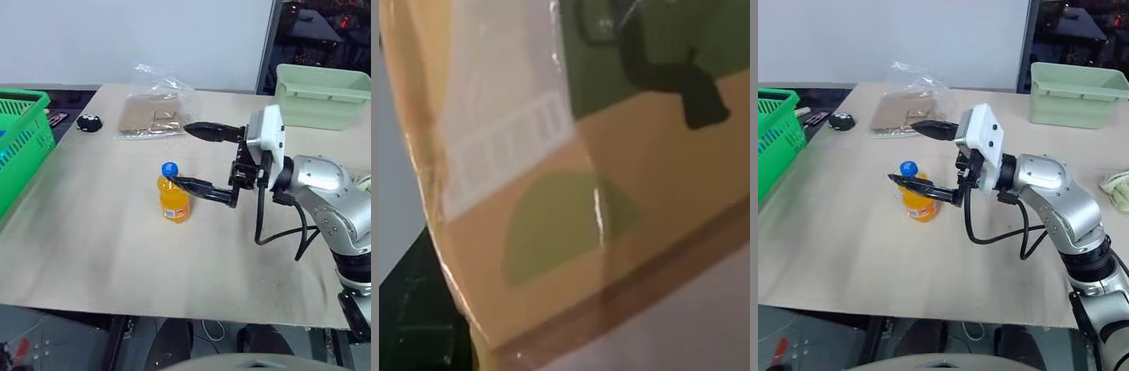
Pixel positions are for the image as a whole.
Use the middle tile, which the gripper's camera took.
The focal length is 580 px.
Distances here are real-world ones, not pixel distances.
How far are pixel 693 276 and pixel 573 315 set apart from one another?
0.042ft

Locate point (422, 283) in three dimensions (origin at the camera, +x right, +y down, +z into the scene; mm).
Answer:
(-16, 11, 68)

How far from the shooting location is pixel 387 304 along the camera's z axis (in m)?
0.067

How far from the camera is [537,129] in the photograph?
2.50 inches

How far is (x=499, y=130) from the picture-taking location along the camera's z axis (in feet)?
0.211

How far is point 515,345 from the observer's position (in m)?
0.062

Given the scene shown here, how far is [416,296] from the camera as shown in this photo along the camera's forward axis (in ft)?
0.219

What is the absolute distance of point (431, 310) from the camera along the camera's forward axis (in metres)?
0.065

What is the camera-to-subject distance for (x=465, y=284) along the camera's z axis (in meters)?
0.063

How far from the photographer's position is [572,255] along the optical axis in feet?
0.199

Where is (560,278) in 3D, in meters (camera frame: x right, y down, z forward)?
(0.000, 0.009, 0.061)
